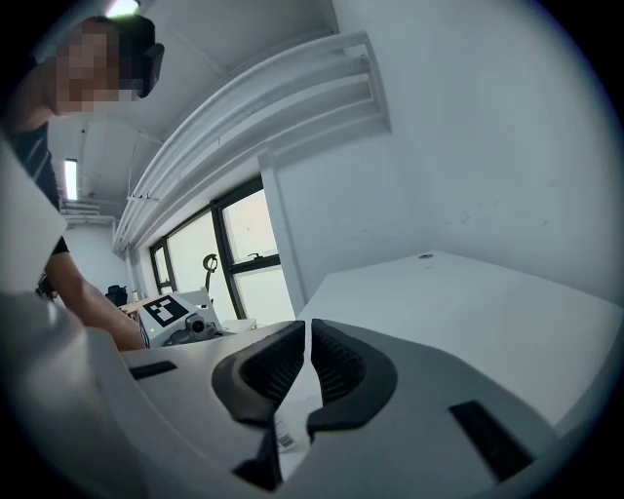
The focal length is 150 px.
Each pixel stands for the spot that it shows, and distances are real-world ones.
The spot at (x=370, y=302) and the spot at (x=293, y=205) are 34.0 inches apart.
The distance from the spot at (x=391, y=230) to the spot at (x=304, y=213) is 23.3 inches.
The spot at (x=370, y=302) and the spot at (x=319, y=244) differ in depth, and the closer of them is the spot at (x=370, y=302).
